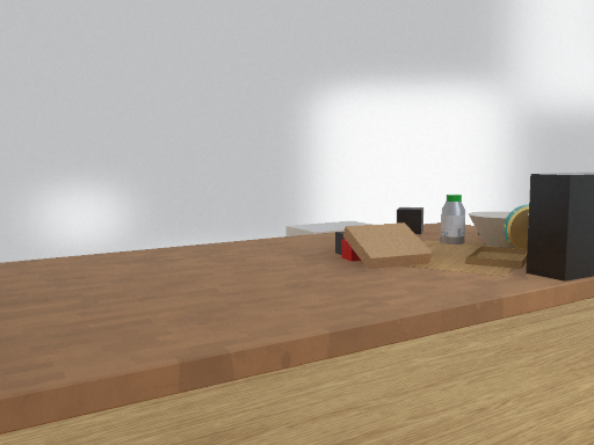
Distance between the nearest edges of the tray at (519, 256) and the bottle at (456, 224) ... 9.3 centimeters
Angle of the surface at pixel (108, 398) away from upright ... 0°
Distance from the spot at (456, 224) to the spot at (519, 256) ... 16.7 centimeters
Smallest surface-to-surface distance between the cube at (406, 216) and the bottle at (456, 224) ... 10.2 centimeters
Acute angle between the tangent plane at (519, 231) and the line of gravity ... 0°
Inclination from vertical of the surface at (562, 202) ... 0°
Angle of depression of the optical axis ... 7°
